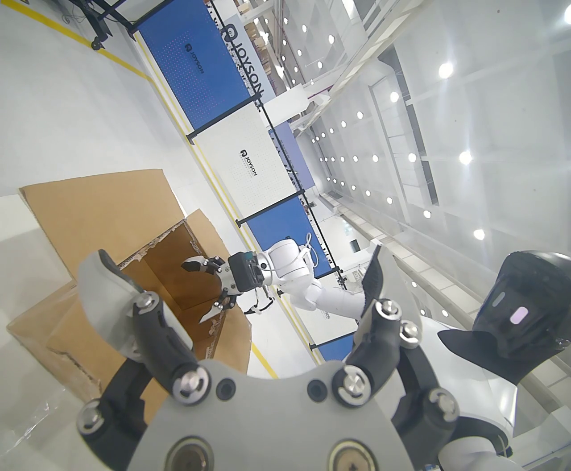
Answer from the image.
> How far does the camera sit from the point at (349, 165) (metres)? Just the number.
8.15
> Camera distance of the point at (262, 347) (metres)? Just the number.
2.55
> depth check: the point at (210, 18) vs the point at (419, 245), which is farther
point at (419, 245)
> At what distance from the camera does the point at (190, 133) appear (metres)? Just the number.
2.87
